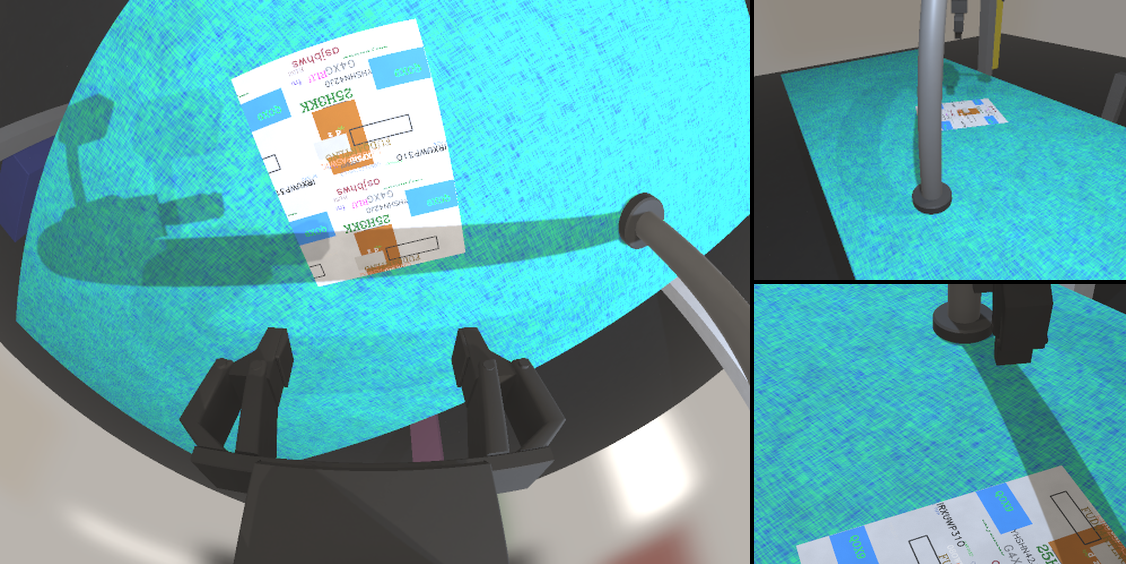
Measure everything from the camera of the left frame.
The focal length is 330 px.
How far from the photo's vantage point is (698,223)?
1.291 feet

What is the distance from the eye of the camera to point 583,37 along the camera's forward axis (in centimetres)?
25.8

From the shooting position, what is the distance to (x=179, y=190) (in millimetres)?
370

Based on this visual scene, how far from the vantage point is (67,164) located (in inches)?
12.73

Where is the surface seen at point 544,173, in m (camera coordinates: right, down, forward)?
(0.214, -0.136, 0.364)

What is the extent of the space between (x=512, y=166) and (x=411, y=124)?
0.438 feet

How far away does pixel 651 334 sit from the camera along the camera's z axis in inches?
73.18

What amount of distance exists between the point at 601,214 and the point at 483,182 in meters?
0.199

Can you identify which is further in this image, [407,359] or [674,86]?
[407,359]

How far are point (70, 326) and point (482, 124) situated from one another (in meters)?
0.890

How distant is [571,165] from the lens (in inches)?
13.99

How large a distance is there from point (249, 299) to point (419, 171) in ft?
1.014

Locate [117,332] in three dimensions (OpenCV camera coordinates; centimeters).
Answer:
(-52.7, 10.6, 52.9)

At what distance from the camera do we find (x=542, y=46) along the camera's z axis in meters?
0.272

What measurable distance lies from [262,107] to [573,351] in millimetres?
2233

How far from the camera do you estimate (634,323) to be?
1771 mm

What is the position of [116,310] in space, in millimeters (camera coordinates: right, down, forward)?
(-490, 55, 493)

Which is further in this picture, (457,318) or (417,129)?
(457,318)

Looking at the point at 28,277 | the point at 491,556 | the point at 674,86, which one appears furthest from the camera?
the point at 28,277

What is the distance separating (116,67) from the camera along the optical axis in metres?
0.260

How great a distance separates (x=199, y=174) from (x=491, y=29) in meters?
0.384

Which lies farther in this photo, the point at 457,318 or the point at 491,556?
the point at 457,318

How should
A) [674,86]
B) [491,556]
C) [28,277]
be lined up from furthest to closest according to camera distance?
[28,277] → [674,86] → [491,556]
